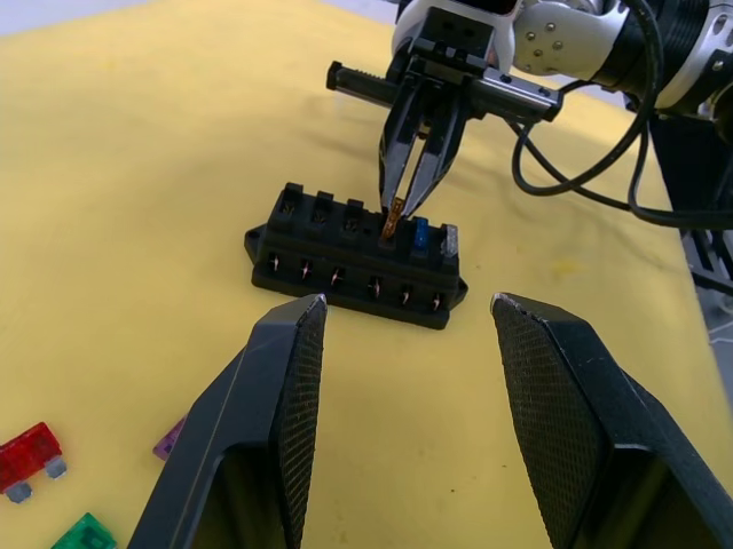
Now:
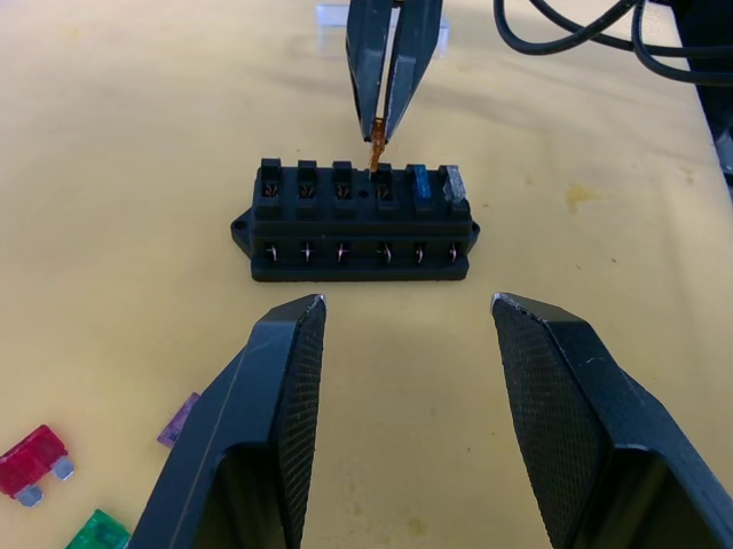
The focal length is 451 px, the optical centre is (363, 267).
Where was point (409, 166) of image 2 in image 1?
[414, 218]
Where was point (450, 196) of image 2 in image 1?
[444, 250]
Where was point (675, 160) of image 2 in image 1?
[648, 247]
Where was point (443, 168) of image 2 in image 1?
[444, 226]
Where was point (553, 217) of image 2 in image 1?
[538, 283]
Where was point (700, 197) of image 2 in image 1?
[669, 282]
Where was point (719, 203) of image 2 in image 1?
[686, 289]
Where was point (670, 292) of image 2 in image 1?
[640, 364]
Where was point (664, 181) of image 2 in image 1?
[638, 263]
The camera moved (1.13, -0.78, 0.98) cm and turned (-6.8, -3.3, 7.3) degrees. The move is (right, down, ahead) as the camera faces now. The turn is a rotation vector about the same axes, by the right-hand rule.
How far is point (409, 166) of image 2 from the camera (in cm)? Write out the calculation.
In image 1: (414, 218)
Lens distortion: small
Corrected for the turn = (414, 218) rotated by (6.8, 3.3, -7.3) degrees = (432, 154)
Shift in x = 432 - 409 = 23 px
Pixels from centre = 432 - 363 = 69 px
Depth = (focal length * move right - pixels from centre * move ahead) / shift = (451 * 1.13 - 69 * 0.98) / 23 = (509.63 - 67.62) / 23 = 442.01 / 23 = 19.2 cm
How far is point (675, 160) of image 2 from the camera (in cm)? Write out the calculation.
In image 1: (648, 247)
Lens distortion: small
Corrected for the turn = (648, 247) rotated by (6.8, 3.3, -7.3) degrees = (683, 151)
Shift in y = 151 - 160 = -9 px, too small to triangulate
Estimated depth: about 27.3 cm
